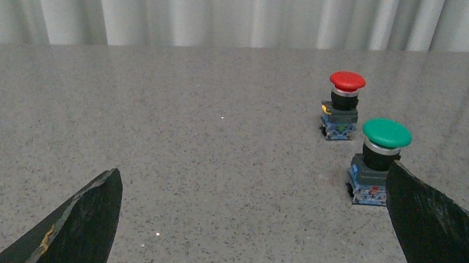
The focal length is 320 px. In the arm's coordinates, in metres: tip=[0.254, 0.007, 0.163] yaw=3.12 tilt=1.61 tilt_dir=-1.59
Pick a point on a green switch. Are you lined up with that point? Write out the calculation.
Green switch: at (385, 136)
Where the gripper would land if lowered vertically: below the image
Offset right in the image ≈ 0.129 m
Offset up in the image ≈ 0.140 m
Image right, in the arm's axes = (cos(yaw), sin(yaw)) = (cos(3.12), sin(3.12)) = (-1.000, 0.022)
Image up, in the arm's axes = (-sin(yaw), cos(yaw)) = (-0.022, -1.000)
Move = offset right × image right + offset up × image up = 0.129 × (-1.000, 0.022) + 0.140 × (-0.022, -1.000) = (-0.132, -0.137) m
Target = tip + move = (0.254, 0.007) + (-0.132, -0.137) = (0.122, -0.130) m
Length of the move = √((-0.132)² + (-0.137)²) = 0.190 m
Lined up (within 0.02 m)? 0.190 ≥ 0.02, so no
